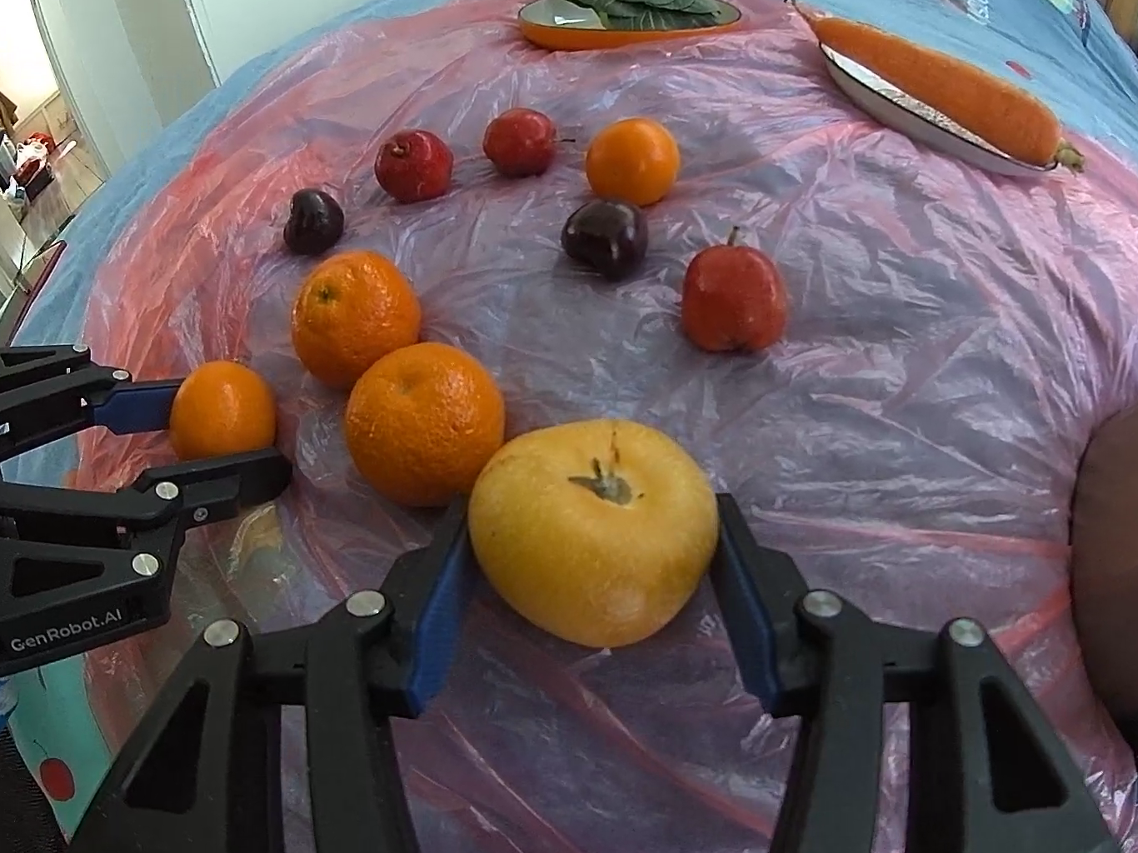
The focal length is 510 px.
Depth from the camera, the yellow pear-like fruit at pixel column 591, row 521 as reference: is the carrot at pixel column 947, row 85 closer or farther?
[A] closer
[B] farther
[B] farther
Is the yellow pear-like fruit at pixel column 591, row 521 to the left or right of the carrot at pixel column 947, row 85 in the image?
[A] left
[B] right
[A] left
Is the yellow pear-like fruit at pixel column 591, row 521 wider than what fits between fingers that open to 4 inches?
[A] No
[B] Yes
[A] No
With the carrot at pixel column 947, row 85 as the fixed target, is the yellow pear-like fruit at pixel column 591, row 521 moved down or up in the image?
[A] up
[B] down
[A] up
